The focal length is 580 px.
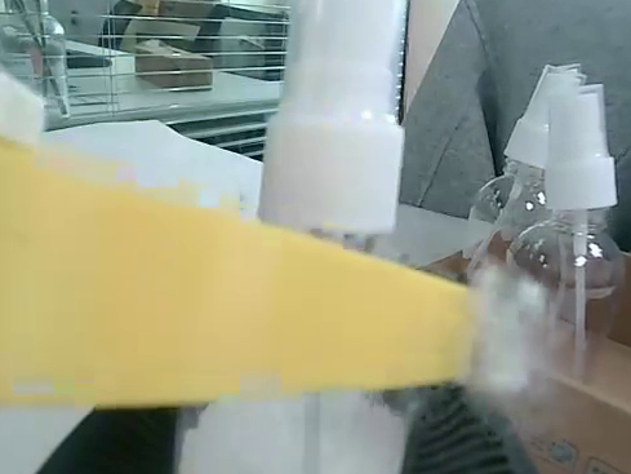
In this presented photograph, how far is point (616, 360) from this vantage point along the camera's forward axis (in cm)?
31.0

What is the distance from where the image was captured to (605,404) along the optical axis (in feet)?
0.60

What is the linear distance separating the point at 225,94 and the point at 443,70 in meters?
0.65

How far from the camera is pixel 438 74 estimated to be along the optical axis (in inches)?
17.66

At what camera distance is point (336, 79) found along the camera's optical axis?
8.3 cm

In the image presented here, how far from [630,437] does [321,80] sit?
0.538 ft

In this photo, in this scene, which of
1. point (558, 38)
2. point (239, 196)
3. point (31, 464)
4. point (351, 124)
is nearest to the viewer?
point (351, 124)

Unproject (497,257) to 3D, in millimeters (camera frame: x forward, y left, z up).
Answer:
(263, -82, -9)

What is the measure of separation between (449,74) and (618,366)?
24.1cm

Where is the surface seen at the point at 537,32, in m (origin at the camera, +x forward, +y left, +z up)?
(0.386, -0.145, 0.133)

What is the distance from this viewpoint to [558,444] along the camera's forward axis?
20.1cm

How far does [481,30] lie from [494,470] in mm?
386

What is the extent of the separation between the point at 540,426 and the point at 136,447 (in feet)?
0.52

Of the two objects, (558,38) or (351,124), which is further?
(558,38)

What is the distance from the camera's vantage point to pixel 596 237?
0.660 feet

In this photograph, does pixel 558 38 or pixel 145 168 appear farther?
pixel 145 168

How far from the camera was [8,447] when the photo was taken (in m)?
0.23

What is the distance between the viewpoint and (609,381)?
0.29 meters

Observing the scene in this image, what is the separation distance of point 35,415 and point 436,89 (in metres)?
0.35

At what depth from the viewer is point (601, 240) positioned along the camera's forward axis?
20.0 centimetres

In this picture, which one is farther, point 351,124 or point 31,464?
point 31,464

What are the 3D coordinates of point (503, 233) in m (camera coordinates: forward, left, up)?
(0.260, -0.084, 0.002)

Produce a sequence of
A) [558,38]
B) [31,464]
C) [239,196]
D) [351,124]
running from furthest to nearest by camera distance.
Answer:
1. [239,196]
2. [558,38]
3. [31,464]
4. [351,124]
